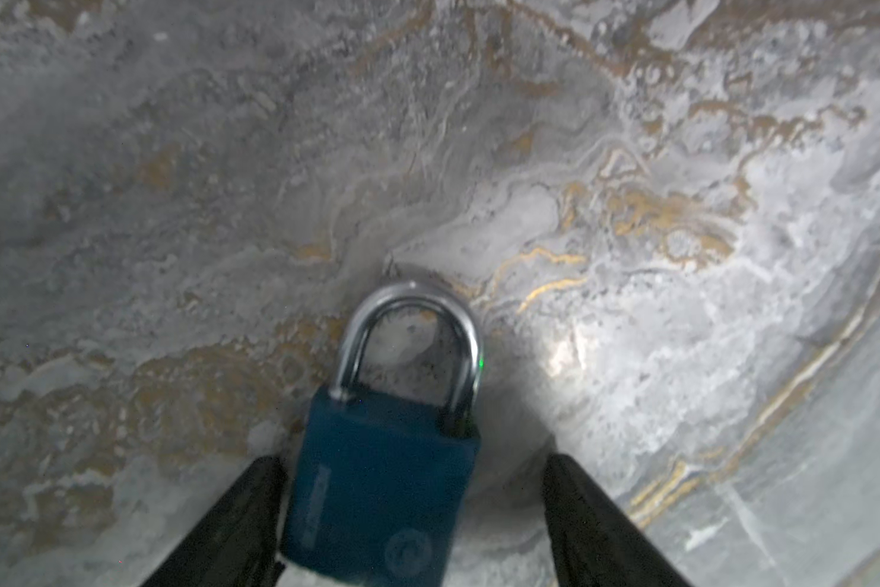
The distance between the lens and the dark blue padlock at (387, 455) is 3.2 inches.
The real width of the dark blue padlock at (387, 455) is roughly 1.4 inches.
